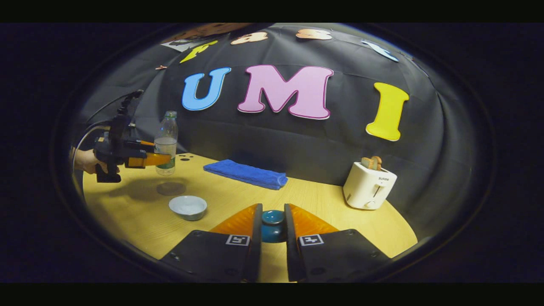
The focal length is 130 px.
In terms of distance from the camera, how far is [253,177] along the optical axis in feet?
1.52

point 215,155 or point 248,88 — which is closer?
point 248,88

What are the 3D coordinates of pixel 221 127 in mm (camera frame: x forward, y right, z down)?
(557, -244, -194)

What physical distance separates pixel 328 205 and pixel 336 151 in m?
0.24

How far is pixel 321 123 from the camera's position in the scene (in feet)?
1.42

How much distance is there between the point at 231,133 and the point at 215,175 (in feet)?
0.76

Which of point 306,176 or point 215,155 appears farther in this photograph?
point 215,155

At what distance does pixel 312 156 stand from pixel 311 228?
0.44 metres

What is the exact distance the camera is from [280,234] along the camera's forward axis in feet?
0.33

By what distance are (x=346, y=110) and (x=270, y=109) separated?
0.985 ft

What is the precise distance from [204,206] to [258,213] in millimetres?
180

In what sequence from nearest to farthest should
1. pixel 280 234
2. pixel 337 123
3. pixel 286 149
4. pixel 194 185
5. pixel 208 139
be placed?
pixel 280 234
pixel 194 185
pixel 337 123
pixel 286 149
pixel 208 139

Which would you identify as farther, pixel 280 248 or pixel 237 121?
pixel 237 121

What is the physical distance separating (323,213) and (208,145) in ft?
2.08

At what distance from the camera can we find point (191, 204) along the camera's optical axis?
0.24 m

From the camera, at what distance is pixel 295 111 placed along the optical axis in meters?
0.44

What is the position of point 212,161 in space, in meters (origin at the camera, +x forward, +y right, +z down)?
(0.636, -0.319, -0.012)

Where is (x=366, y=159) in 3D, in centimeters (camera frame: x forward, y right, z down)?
(37.7, 34.9, -1.5)

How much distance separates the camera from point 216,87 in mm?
468

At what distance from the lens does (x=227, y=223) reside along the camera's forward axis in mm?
92

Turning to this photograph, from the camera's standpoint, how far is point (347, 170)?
47.4cm

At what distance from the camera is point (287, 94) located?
0.42 metres

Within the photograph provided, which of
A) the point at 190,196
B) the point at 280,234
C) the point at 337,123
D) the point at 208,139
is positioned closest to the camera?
the point at 280,234
